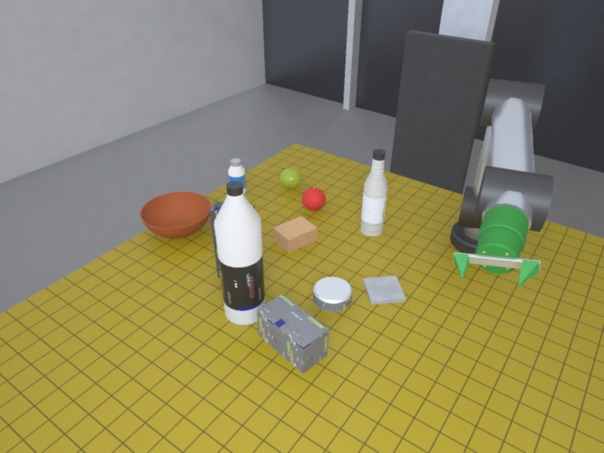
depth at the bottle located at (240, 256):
91 cm
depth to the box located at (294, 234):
121 cm
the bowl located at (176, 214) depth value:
134 cm
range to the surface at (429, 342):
98 cm
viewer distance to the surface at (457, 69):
220 cm
